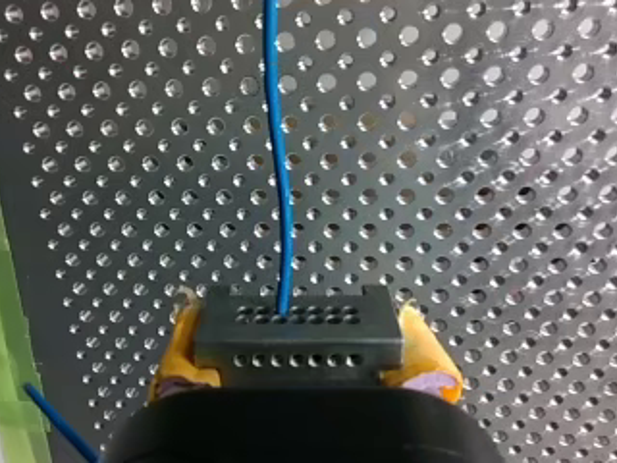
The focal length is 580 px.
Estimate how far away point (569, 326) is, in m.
0.329
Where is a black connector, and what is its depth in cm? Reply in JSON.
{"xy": [297, 336], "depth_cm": 11.4}
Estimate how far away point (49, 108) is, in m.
0.319
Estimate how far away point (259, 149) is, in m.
0.311
